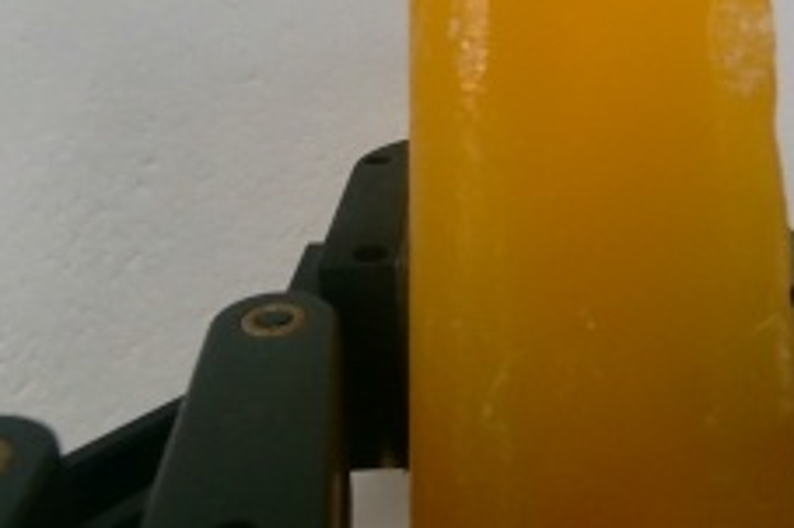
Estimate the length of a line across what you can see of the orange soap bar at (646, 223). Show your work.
True size ≈ 3.6 cm
Endpoints: (410, 223), (785, 223)
Size in the image = 785 - 410 = 375 px
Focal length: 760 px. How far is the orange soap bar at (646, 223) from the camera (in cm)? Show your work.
Distance from the camera = focal length · true size / size in the image = 760 · 3.6 / 375 = 7.3 cm
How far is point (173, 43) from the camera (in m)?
0.139
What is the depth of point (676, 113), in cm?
7.2
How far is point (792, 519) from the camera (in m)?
0.069
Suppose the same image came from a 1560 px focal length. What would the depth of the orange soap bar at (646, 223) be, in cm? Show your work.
Distance from the camera = focal length · true size / size in the image = 1560 · 3.6 / 375 = 15.0 cm
